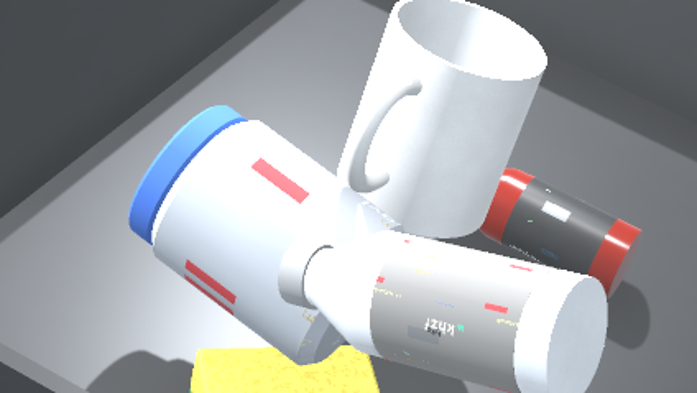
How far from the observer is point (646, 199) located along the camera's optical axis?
1.057 m

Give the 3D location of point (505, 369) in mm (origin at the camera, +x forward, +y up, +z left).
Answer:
(691, -70, -64)

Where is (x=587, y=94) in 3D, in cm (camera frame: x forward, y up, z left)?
(113.3, 6.8, -16.0)

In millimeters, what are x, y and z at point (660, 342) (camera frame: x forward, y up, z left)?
(957, -83, -177)

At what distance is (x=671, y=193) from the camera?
3.501 feet

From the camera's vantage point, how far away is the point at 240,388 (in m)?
0.824

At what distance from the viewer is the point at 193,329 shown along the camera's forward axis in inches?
35.29

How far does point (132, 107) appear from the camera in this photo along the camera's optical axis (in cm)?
101.8

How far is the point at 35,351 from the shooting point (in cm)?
86.5

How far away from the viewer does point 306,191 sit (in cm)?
80.5

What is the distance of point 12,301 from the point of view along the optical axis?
0.888m

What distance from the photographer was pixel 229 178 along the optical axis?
80.4 cm
